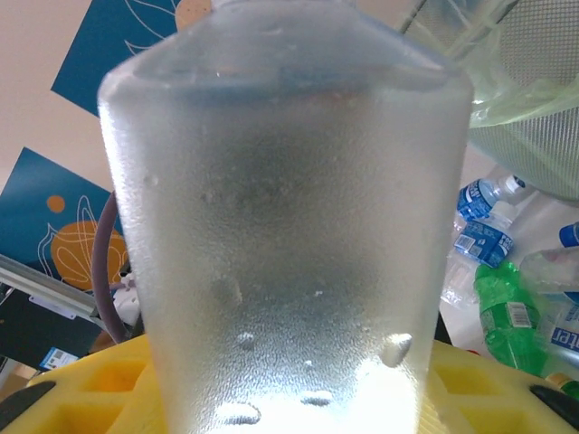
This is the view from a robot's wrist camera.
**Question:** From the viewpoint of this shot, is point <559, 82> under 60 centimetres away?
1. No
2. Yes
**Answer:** 2.

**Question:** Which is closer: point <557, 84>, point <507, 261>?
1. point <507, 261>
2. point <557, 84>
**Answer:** 2.

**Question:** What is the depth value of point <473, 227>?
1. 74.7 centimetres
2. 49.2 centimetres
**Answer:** 2.

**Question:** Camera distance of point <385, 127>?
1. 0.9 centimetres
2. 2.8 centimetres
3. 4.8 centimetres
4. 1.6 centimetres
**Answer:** 3.

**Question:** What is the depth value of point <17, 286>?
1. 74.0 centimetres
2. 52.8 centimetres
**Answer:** 1.

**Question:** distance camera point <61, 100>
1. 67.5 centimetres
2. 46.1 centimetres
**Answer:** 1.

